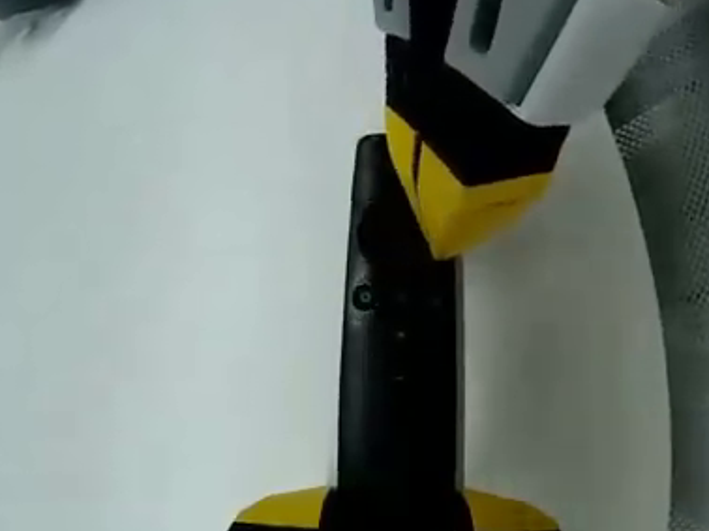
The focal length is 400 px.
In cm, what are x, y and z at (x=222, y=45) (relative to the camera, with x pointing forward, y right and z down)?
(20.0, -8.1, -13.0)

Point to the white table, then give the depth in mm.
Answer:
(119,299), 152 mm

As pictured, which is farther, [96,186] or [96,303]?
[96,186]

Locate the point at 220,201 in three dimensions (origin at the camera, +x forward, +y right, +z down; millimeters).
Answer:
(163, -58, -28)

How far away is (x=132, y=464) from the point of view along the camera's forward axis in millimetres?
128

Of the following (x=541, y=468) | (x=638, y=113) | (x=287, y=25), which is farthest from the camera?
(x=287, y=25)

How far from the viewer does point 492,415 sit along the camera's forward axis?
0.127 meters

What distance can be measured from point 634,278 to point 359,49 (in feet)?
0.578

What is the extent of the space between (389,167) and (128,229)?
122mm

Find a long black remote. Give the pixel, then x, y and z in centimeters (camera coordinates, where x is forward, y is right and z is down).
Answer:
(398, 374), at (11.3, 1.3, 3.2)

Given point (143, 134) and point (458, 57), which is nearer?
point (458, 57)

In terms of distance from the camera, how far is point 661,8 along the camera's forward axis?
1.44 inches

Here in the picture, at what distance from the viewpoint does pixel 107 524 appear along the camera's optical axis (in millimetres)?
119

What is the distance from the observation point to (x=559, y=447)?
121mm

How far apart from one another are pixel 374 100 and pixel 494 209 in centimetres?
10.6

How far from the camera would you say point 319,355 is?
0.139 m

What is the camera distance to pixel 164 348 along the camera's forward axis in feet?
0.471

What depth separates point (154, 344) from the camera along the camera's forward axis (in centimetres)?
14.4

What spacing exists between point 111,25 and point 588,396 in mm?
391
